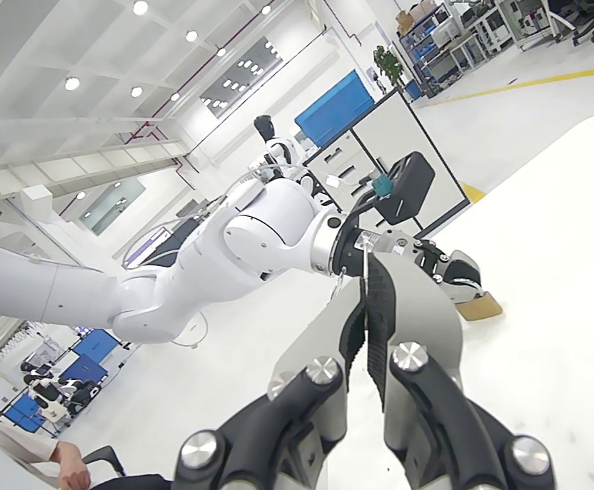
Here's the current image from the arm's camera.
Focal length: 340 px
Distance from camera: which is greater, the surface at x=260, y=23 or the small brass padlock located at x=479, y=306? the surface at x=260, y=23
depth from camera for the surface at x=148, y=92
Answer in metres. 5.75 metres
For the surface at x=55, y=125 and the surface at x=500, y=189, whose distance to the camera is larger? the surface at x=55, y=125
What is the true 3D distance from the small brass padlock located at x=479, y=306 to the surface at x=163, y=185 (metres)? 6.14 metres
Camera distance of the surface at x=163, y=185 (metres)? 5.93 metres
At what distance from the camera does the surface at x=330, y=68 appear (metres)? 5.68 metres
What's the range from the camera to the surface at x=292, y=102 (metres)? 5.81 metres
